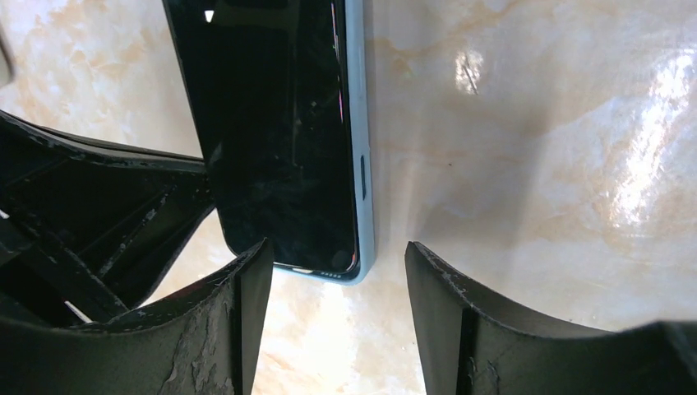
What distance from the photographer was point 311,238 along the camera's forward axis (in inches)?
6.41

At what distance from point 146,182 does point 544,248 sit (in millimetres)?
154

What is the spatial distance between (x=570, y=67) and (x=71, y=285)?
0.172 metres

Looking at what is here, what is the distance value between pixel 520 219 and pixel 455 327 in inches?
2.62

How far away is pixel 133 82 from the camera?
197mm

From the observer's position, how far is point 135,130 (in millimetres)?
211

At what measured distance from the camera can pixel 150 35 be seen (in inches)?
7.06

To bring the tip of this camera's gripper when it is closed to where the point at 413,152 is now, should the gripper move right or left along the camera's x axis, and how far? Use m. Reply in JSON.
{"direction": "right", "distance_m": 0.030}

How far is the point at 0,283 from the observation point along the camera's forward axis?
0.098 metres

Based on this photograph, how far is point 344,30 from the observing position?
0.122 meters

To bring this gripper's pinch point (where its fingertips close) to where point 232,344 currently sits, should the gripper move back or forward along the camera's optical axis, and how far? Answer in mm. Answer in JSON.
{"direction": "back", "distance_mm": 55}

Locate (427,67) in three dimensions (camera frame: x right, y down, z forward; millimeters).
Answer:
(29, -48, 128)

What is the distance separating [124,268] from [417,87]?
13.0 centimetres

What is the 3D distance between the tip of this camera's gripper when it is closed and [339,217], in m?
0.014

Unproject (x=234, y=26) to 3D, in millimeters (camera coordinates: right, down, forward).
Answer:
(-43, -64, 132)

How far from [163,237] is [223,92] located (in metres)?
0.065

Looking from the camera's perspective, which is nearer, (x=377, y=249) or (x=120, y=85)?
(x=377, y=249)

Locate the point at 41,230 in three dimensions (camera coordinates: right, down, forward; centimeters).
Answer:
(-8.9, 0.9, 10.1)

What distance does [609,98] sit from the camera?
10.8 cm

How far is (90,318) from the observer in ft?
0.396

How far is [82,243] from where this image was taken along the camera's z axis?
0.116 metres

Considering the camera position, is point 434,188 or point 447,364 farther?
point 434,188

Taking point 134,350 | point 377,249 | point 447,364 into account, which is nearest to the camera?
point 134,350

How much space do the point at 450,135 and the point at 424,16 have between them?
43mm

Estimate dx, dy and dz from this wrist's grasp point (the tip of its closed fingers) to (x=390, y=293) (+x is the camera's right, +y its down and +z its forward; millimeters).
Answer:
(24, 25, 23)

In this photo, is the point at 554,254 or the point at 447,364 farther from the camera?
the point at 554,254

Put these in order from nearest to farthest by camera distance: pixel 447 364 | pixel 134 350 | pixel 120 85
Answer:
pixel 134 350, pixel 447 364, pixel 120 85
